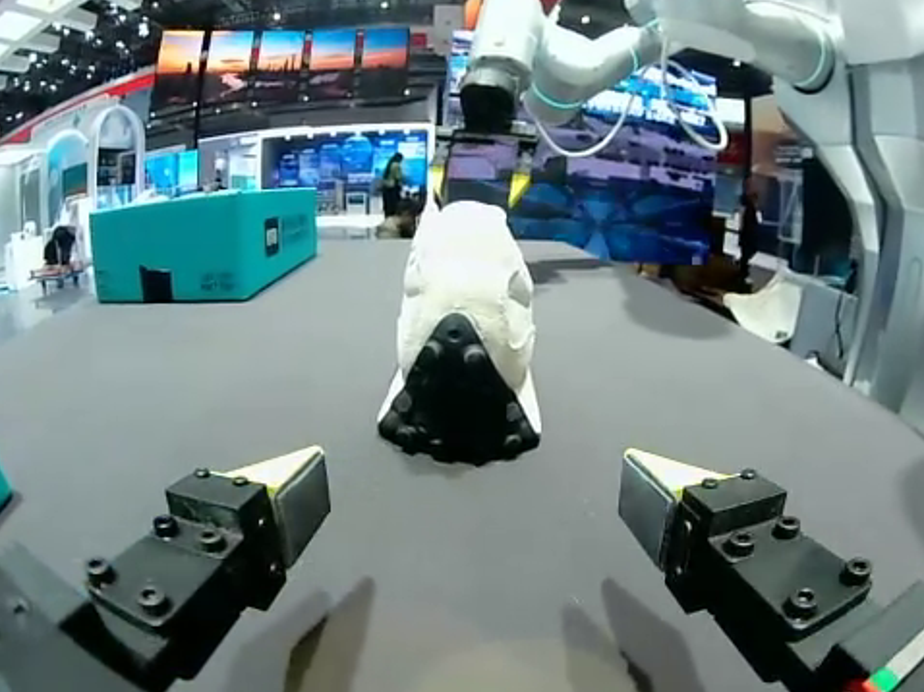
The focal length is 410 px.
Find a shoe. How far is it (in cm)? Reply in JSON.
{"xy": [461, 399], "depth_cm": 19.1}
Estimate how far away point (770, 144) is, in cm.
412.6
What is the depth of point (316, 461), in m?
0.101
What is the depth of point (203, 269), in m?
0.439
